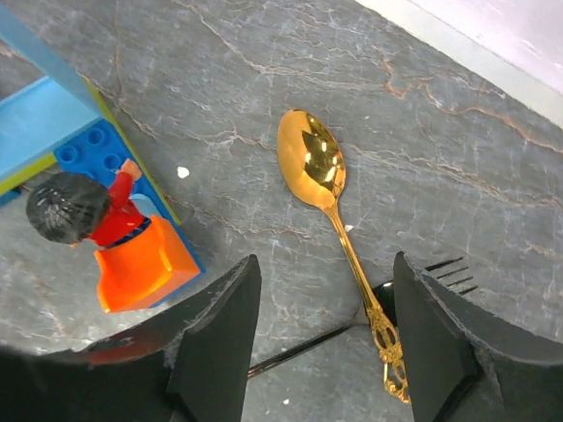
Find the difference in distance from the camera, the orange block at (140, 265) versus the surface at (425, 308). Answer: 3.8 in
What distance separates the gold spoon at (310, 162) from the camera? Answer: 8.6 in
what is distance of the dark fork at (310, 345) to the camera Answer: 8.5 in
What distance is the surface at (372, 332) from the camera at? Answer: 8.6 in
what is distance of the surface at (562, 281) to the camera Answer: 8.5 in
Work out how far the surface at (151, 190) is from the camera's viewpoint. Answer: 8.8 in
